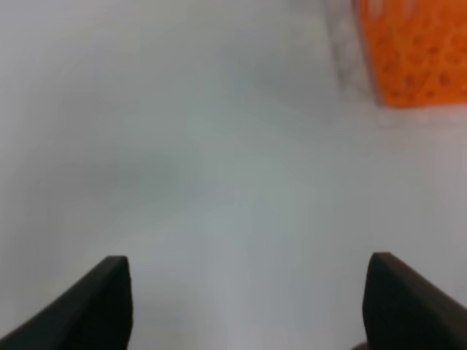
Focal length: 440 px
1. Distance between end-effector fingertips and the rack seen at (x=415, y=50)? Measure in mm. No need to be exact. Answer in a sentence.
The rack seen at (x=415, y=50) sits 367 mm from the gripper's fingertips.
